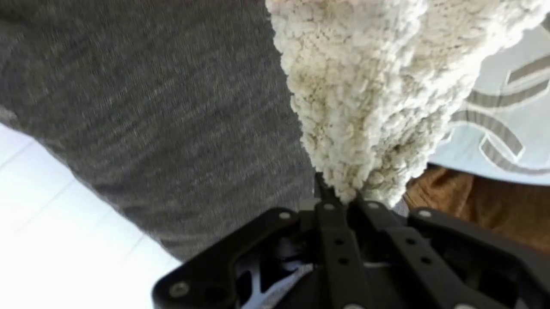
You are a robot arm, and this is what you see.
Estimate how far from the lens the blanket located at (x=365, y=86) is. Measure in mm. Just the number. -> 127
In this picture, how far from the camera is pixel (x=185, y=37) in mm? Just the number. -> 309
How much farther off is pixel (x=79, y=221) than pixel (x=383, y=76) in mm? Just the number. -> 802
